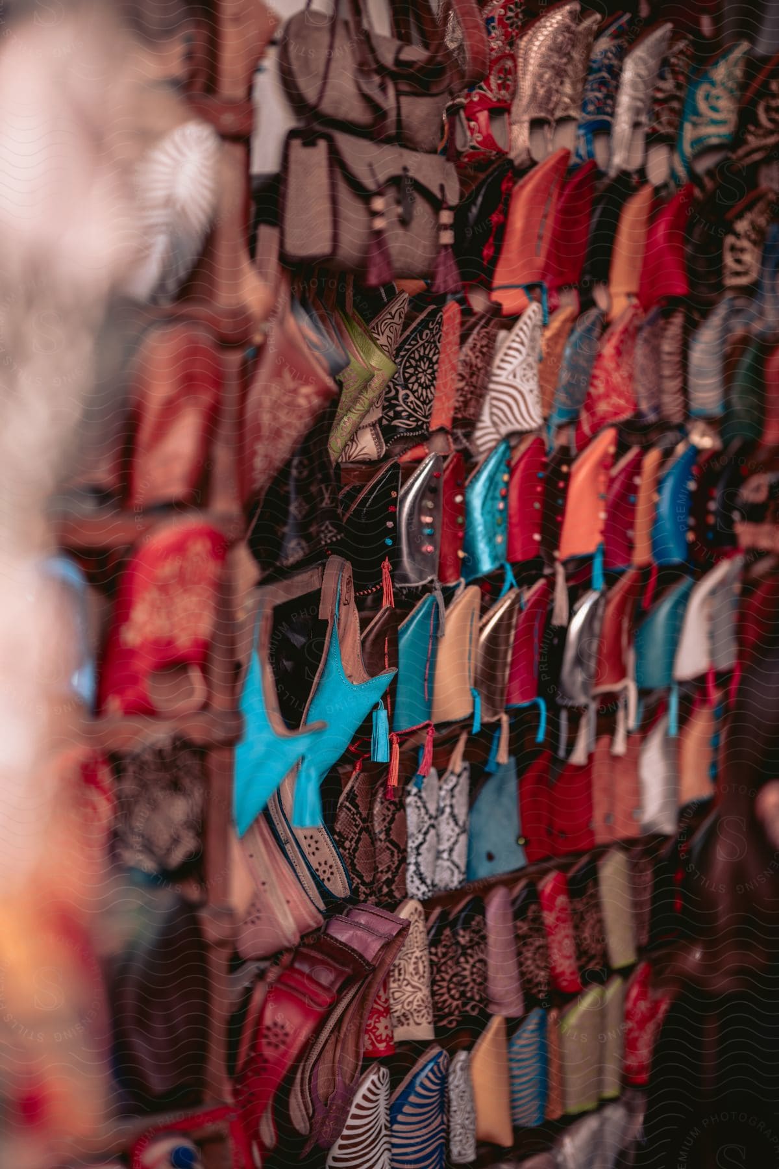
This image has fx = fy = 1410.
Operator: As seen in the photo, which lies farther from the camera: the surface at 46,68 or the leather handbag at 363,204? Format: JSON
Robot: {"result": "leather handbag at 363,204"}
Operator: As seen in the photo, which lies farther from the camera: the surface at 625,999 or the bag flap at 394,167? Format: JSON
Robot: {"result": "surface at 625,999"}
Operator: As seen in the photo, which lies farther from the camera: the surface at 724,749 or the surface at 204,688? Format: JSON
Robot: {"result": "surface at 724,749"}
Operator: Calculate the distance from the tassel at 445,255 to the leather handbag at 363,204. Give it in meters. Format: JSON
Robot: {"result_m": 0.18}
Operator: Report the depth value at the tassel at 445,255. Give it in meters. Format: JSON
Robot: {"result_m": 2.03}
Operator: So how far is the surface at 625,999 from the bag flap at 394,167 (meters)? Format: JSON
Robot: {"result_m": 1.38}
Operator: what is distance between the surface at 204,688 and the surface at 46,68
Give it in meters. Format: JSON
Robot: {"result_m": 0.77}
